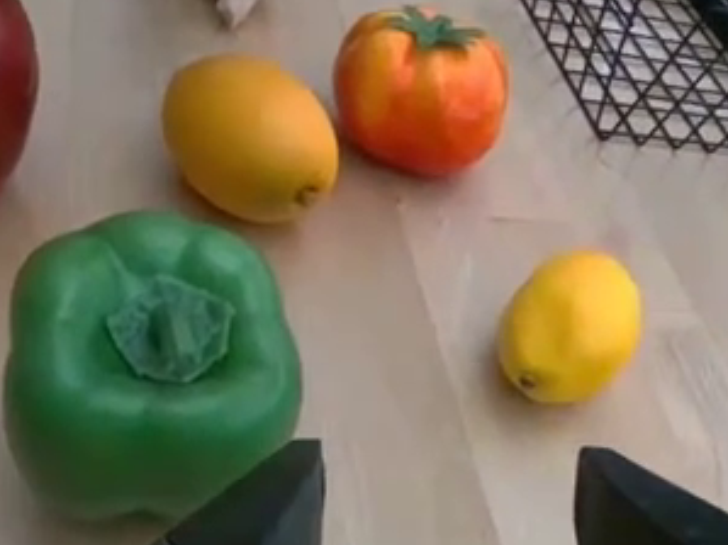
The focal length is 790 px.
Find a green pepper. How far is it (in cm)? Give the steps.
Location: (152, 371)
Endpoints: (152, 212), (152, 512)
Size in pixels = 512 - 212 = 300 px
Real size ≈ 7.6 cm
Depth = focal length · real size / size in pixels = 790 · 7.6 / 300 = 20.0 cm
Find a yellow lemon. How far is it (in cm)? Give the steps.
Location: (568, 332)
Endpoints: (517, 388), (624, 268)
Size in pixels = √((624 - 517)² + (388 - 268)²) = 161 px
Real size ≈ 6.3 cm
Depth = focal length · real size / size in pixels = 790 · 6.3 / 161 = 30.9 cm
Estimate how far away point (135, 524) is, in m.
0.234
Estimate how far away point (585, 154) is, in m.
0.431
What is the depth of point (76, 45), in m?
0.363
